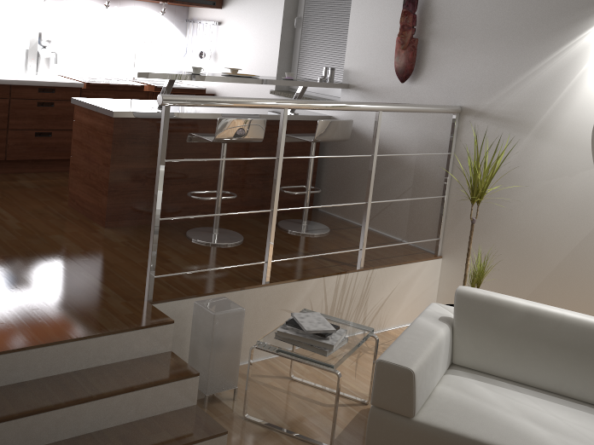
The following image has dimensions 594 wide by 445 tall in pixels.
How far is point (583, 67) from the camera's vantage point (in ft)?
14.3

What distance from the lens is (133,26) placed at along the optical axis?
7.18 meters

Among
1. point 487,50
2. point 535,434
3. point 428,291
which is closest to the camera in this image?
point 535,434

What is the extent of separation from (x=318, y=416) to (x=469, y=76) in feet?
8.04

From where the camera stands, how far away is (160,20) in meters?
7.36

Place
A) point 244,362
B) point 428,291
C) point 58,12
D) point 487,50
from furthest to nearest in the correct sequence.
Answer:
point 58,12 → point 428,291 → point 487,50 → point 244,362

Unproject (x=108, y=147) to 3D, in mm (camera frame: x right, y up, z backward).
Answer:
(-1245, 495, -4885)

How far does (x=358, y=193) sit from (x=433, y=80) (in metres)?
1.12

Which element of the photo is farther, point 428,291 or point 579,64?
point 428,291

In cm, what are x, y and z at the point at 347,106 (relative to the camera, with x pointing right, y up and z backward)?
(30, 68, -436)

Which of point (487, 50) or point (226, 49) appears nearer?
point (487, 50)

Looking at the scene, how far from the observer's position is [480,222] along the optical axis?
5.04 m

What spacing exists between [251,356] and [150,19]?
4.64 m

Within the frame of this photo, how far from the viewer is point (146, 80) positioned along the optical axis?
24.3ft

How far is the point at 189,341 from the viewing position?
4055mm

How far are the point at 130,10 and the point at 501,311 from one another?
5.01 m

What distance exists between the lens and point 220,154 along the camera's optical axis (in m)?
4.95

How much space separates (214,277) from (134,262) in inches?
19.4

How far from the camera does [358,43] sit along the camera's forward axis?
5722 mm

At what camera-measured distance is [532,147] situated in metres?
4.68

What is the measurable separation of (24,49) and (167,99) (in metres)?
3.45

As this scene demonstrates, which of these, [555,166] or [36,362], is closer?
[36,362]

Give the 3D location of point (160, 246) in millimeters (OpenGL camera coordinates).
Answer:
(-855, -150, -4737)
